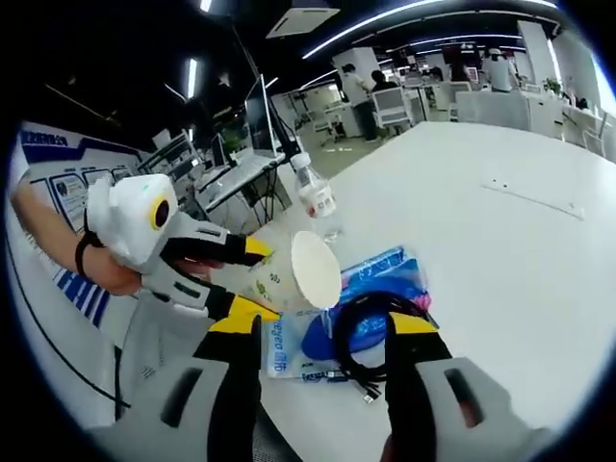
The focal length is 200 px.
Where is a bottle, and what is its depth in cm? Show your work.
Position in the image: (314, 192)
Edges: (302, 203), (331, 190)
Size in pixels = sqrt((331 - 302)^2 + (203 - 190)^2) = 32 px
Actual size ≈ 5.5 cm
Depth = focal length * actual size / size in pixels = 200 * 5.5 / 32 = 34.4 cm
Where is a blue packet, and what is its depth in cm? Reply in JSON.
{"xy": [374, 286], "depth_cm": 23.8}
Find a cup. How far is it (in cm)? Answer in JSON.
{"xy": [294, 274], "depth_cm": 14.4}
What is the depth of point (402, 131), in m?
2.784
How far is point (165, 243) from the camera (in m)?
0.150
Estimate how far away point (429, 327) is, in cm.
7.7
